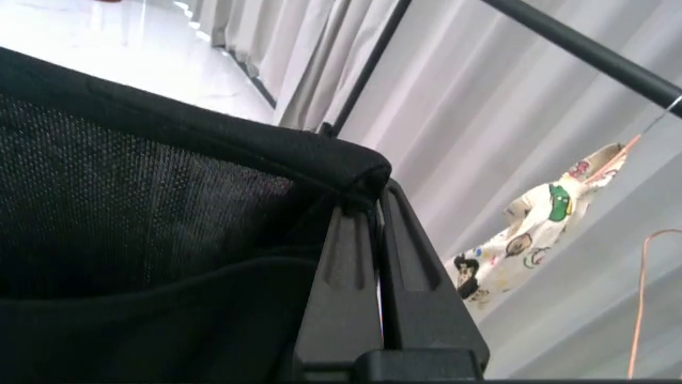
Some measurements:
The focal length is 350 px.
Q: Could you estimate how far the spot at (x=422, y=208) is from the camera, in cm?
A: about 150.0 cm
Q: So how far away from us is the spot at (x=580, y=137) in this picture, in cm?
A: about 105.8 cm
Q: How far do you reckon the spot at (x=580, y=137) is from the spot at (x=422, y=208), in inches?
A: about 24.8 in
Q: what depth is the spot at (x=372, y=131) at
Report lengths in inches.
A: about 65.1 in
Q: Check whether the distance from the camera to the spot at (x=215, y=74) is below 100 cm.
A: no
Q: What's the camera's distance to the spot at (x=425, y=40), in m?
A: about 1.378 m
